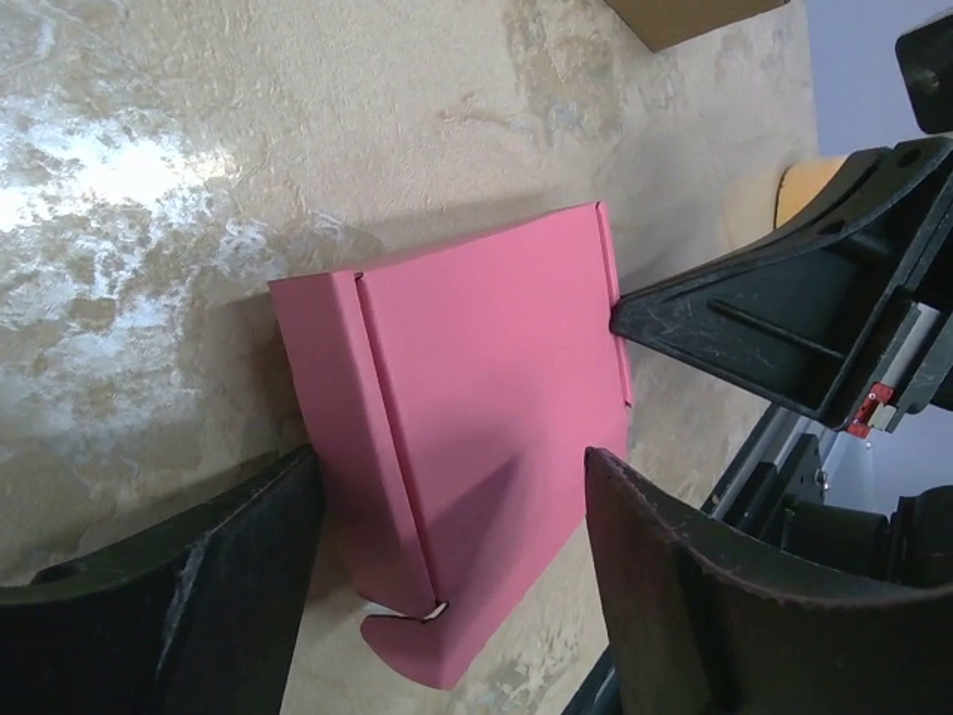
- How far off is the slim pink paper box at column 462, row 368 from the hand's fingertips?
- I estimate 0.9 in.
